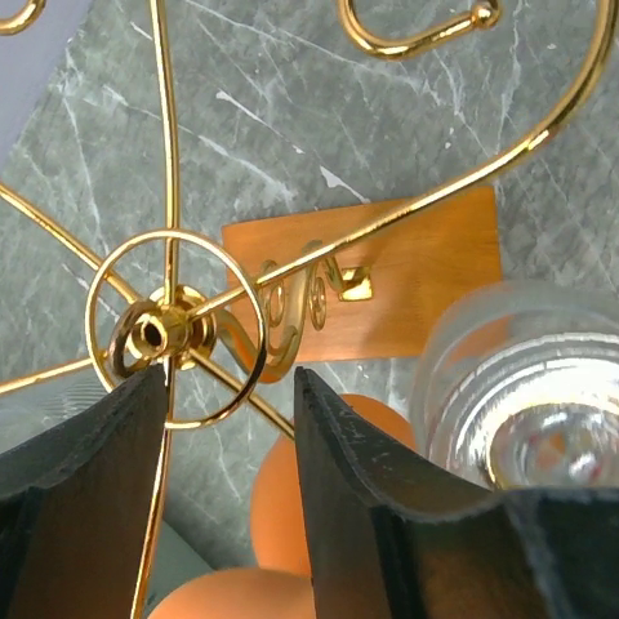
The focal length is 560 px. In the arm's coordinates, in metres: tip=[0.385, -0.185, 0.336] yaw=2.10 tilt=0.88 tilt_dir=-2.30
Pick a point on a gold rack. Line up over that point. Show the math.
Gold rack: at (172, 325)
Where the gripper would land: (375, 314)
Offset right in the picture ≈ -0.014 m
Offset up in the picture ≈ 0.014 m
Picture right, in the arm's axes = (cos(yaw), sin(yaw)) = (cos(2.10), sin(2.10)) = (-0.505, 0.863)
Picture up, in the arm's axes = (-sin(yaw), cos(yaw)) = (-0.863, -0.505)
Move = offset right * picture right + offset up * picture up = -0.014 * (-0.505, 0.863) + 0.014 * (-0.863, -0.505) = (-0.005, -0.019) m
Target = tip + move = (0.385, -0.185) + (-0.005, -0.019) = (0.380, -0.204) m
Length of the move = sqrt((-0.005)^2 + (-0.019)^2) = 0.01965 m
Lined up before moving (within 0.02 m)? 0.01965 < 0.02, so yes
